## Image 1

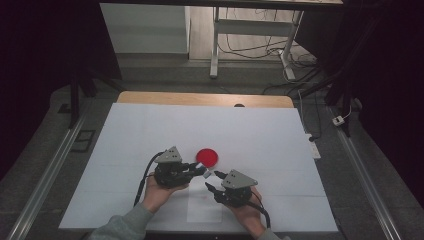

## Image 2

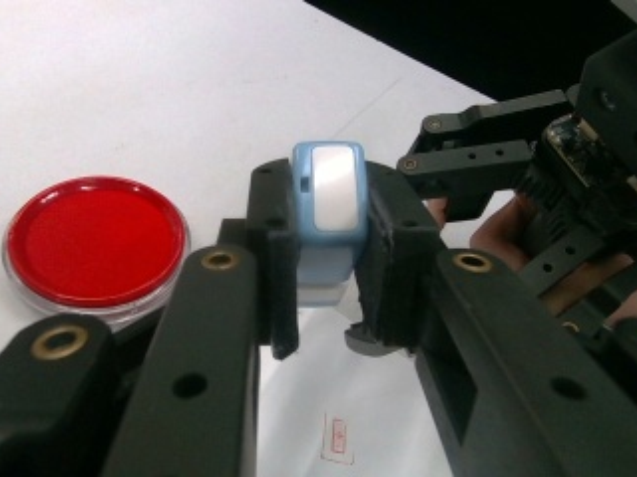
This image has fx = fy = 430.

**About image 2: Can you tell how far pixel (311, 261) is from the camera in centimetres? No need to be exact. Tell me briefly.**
It's 10 centimetres away.

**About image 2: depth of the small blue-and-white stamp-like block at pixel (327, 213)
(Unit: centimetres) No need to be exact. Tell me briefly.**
Estimated at 10 centimetres.

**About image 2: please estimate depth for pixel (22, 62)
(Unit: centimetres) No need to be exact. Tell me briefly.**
27 centimetres, roughly.

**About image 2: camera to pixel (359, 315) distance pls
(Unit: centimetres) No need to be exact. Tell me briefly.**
It's roughly 23 centimetres from the lens.

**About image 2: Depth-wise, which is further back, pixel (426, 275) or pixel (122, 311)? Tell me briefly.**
Pixel (122, 311), by depth.

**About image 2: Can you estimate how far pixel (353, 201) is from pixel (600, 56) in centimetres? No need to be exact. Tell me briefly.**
Around 11 centimetres.

